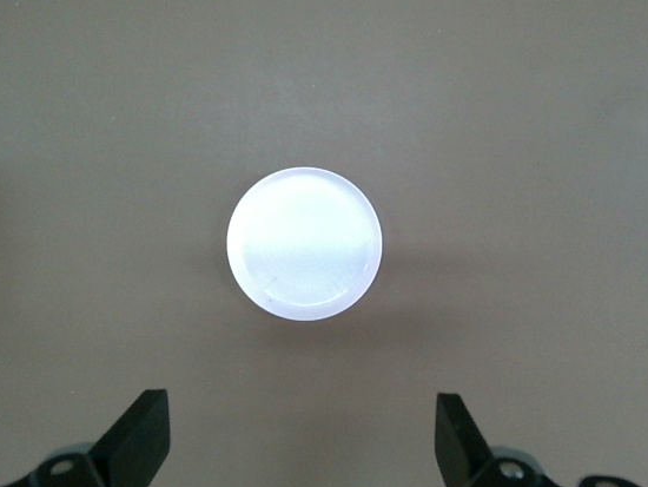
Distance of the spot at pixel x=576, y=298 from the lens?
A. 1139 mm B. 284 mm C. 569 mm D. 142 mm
C
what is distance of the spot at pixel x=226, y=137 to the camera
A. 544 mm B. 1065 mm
A
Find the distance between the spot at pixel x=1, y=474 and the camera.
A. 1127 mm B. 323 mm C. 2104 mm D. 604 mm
D
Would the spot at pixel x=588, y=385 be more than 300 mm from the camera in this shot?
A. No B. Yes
B
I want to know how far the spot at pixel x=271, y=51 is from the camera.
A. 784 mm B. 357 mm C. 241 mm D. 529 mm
D
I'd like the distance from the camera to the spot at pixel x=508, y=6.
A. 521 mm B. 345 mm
A
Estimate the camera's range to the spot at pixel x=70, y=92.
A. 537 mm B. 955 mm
A
